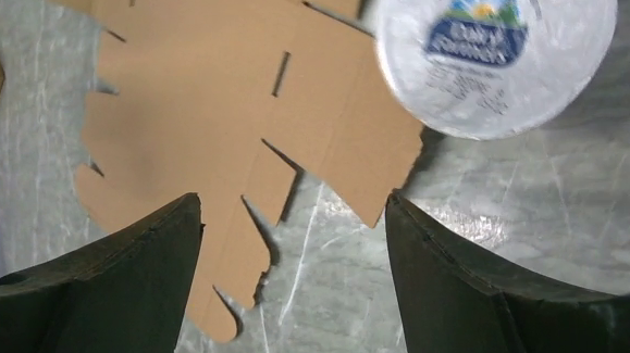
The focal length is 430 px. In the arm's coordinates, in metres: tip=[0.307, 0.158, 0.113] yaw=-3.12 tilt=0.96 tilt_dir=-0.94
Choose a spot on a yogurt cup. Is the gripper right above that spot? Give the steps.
Yogurt cup: pixel (498, 7)
Going straight down, the gripper lands at: (416, 167)
Error right in the picture: about 0.054 m
Error up in the picture: about 0.065 m
Picture right, in the arm's axes = (cos(yaw), sin(yaw)) = (cos(-3.12), sin(-3.12)) = (-1.000, -0.022)
Picture up, in the arm's axes = (-sin(yaw), cos(yaw)) = (0.022, -1.000)
Move = error right * picture right + error up * picture up = 0.054 * (-1.000, -0.022) + 0.065 * (0.022, -1.000) = (-0.053, -0.066) m
Goal = tip + move = (0.307, 0.158) + (-0.053, -0.066) = (0.254, 0.092) m
Distance to move = sqrt((-0.053)^2 + (-0.066)^2) = 0.085 m
Lined up (within 0.02 m)? 0.085 >= 0.02, so no
